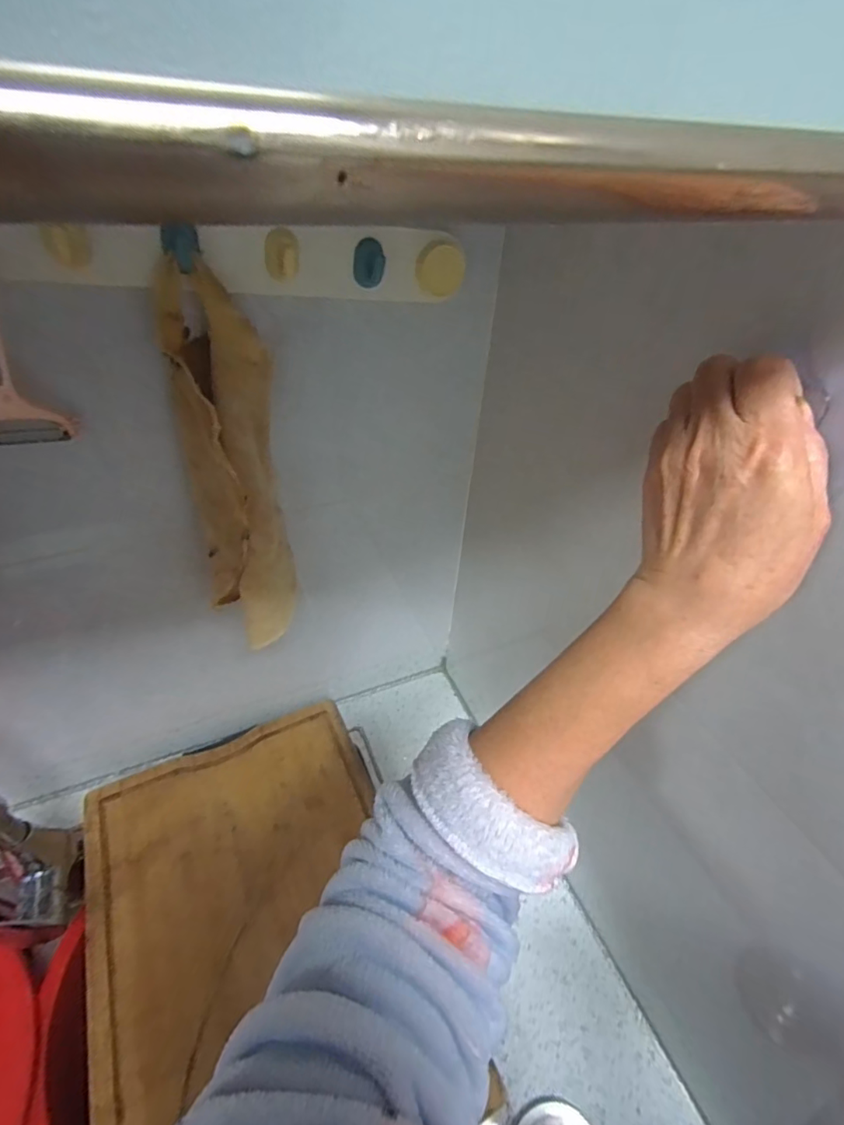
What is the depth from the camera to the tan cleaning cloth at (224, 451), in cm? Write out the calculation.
Opposite edges: (196, 255), (277, 640)
True size across the line of sight ≈ 31.8 cm
Size in the image = √((277 - 196)² + (640 - 255)²) = 393 px
Focal length ≈ 500 px
Depth = focal length · true size / size in the image = 500 · 31.8 / 393 = 40.5 cm
